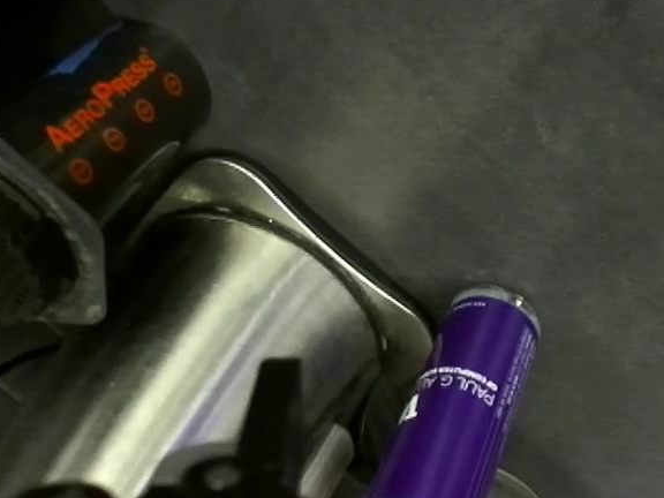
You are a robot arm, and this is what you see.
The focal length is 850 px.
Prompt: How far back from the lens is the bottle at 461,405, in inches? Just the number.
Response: 14.1

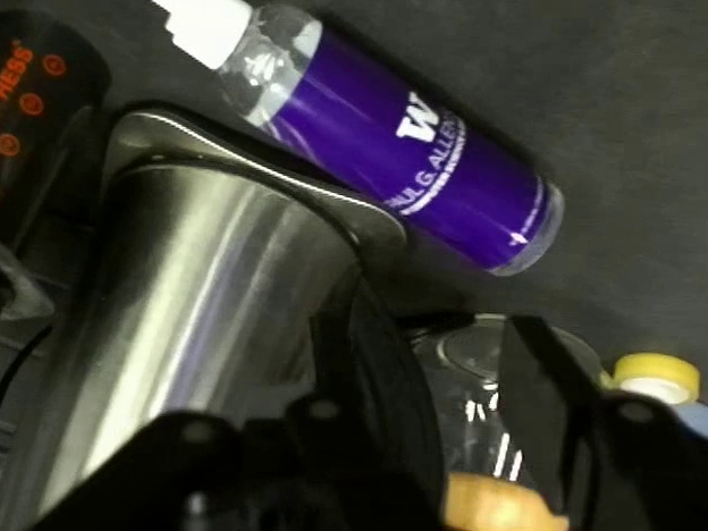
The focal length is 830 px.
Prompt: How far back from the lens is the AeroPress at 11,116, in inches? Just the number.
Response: 13.8

